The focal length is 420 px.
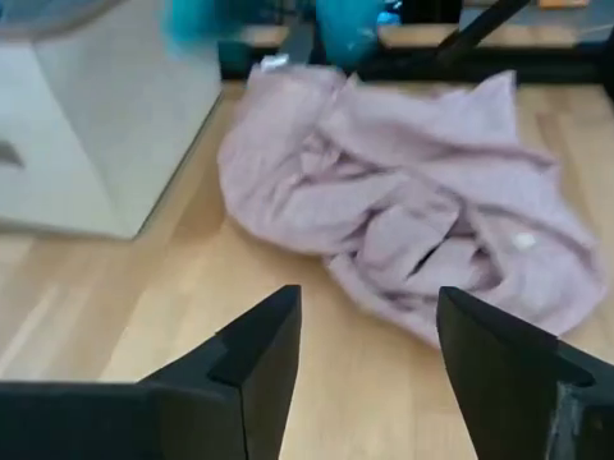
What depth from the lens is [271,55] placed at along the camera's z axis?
0.633m

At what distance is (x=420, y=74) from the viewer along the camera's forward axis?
57.3cm

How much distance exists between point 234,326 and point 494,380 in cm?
4.9

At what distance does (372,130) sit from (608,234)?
0.791 feet

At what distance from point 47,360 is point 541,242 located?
0.400 m

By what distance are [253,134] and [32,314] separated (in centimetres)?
27.4

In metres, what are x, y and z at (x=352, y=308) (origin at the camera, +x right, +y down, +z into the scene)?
(0.038, 0.066, 0.345)

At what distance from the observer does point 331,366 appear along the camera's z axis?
12.34 inches

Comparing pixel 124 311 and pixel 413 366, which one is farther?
pixel 124 311

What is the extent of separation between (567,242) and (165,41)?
401mm

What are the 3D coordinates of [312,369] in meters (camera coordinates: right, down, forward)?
(0.004, 0.106, 0.313)

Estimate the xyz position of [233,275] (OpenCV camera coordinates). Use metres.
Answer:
(-0.067, 0.041, 0.380)

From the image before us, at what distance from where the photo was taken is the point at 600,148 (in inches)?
17.85

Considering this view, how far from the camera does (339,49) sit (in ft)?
1.830

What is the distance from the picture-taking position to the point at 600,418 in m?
0.047

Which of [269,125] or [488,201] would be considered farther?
[269,125]

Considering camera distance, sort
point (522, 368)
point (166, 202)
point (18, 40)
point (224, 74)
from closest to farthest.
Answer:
point (522, 368) → point (18, 40) → point (166, 202) → point (224, 74)

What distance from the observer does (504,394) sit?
0.225ft

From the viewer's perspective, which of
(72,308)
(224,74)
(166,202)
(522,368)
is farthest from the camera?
(224,74)

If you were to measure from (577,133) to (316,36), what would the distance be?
40.3cm

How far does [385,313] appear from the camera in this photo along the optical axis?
0.298 meters

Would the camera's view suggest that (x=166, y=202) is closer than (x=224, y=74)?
Yes

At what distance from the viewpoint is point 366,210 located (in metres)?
0.340
